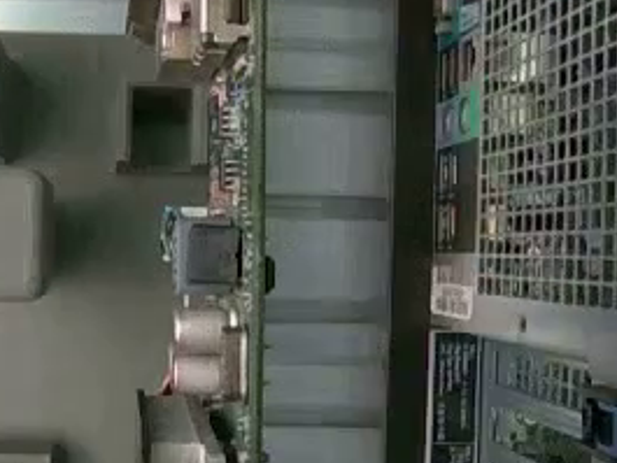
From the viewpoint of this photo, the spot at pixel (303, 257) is 35.0 centimeters away.
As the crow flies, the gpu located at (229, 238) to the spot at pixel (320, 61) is 22.1 centimeters.
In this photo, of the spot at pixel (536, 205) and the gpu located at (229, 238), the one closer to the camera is the gpu located at (229, 238).
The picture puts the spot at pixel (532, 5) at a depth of 27.6 centimeters.
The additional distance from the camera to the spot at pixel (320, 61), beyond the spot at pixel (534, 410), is 5.8 centimeters.
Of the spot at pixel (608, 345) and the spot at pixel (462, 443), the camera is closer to the spot at pixel (608, 345).
